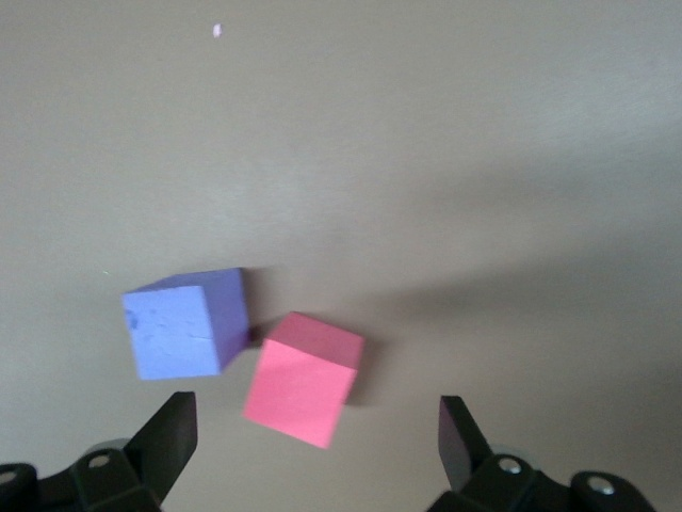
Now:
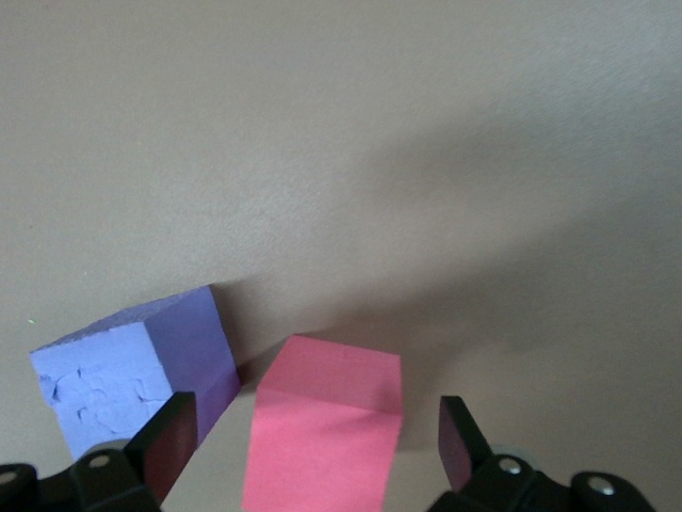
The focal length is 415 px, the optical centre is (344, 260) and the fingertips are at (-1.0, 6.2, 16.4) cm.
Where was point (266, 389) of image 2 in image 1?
[271, 340]
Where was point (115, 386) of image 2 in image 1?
[175, 324]
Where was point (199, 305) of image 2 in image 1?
[232, 280]
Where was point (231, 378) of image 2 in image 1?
[245, 334]
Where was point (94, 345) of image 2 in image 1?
[166, 295]
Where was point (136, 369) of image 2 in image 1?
[190, 315]
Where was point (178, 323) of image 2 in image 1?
[220, 290]
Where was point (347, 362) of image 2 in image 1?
[327, 334]
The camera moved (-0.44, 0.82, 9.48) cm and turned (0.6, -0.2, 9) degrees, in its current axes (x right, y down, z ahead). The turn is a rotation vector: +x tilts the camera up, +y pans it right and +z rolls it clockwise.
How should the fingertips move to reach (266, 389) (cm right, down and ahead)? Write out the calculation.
In image 1: (271, 340)
Lens distortion: small
With the camera's turn undone = (271, 340) rotated by (-0.6, 0.2, -9) degrees = (286, 355)
Disparity in y = 355 - 389 = -34 px
Pixels from centre = 355 - 260 = 95 px
Depth = (focal length · move down - pixels from centre · move ahead) / disparity = (415 · 0.82 - 95 · 9.48) / (-34) = (340.3 - 900.6) / (-34) = -560.3 / (-34) = 16.5 cm
Right of the camera = (x - centre x) · depth / focal length = (266 - 344) · 16.5 / 415 = -3.1 cm
Down from the camera = (y - centre y) · depth / focal length = (389 - 260) · 16.5 / 415 = 5.1 cm
From the fingertips = (right, down, depth) - fingertips = (-3.1, 5.1, 16.5) - (-1.0, 6.2, 16.4) = (-2.1, -1.1, 0.1) cm
Would closing now pinch that exact spot? maybe
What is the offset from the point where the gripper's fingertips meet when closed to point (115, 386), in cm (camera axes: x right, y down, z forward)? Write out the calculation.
In image 1: (175, 324)
Lens distortion: small
With the camera's turn undone = (175, 324) rotated by (-0.6, 0.2, -9) degrees = (189, 354)
Disparity in x = 189 - 115 = 74 px
Pixels from centre = 189 - 344 = -155 px
Depth = (focal length · move right - pixels from centre · move ahead) / disparity = (415 · (-0.44) - (-155) · 9.48) / 74 = (-182.6 - (-1469.4)) / 74 = 1286.8 / 74 = 17.4 cm
Right of the camera ≈ -9.7 cm
Down from the camera ≈ 5.4 cm
From the fingertips = (right, down, depth) - fingertips = (-9.7, 5.4, 17.4) - (-1.0, 6.2, 16.4) = (-8.7, -0.8, 1.0) cm
Would closing now pinch that exact spot? no
